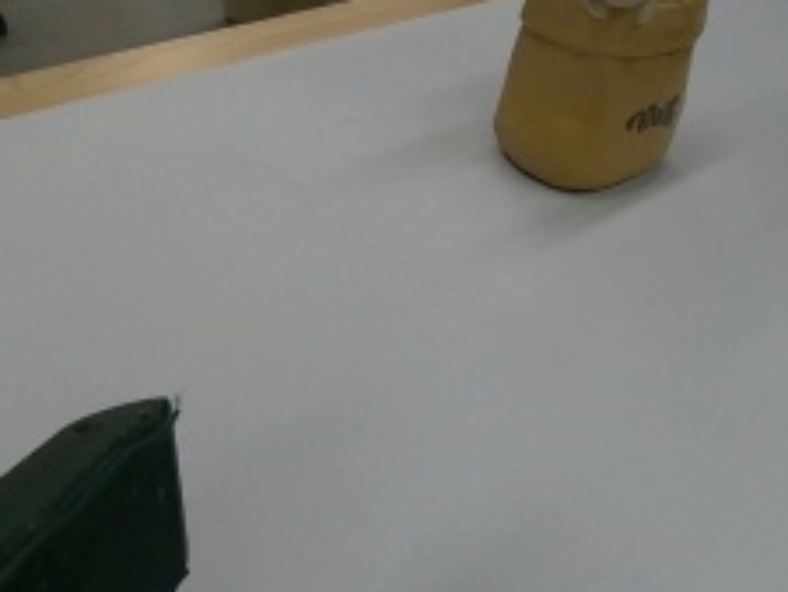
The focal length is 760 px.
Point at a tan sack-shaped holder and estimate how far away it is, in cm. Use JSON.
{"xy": [597, 71], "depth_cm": 30.0}
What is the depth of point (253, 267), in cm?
28.7
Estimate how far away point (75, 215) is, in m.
0.305
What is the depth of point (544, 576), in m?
0.200
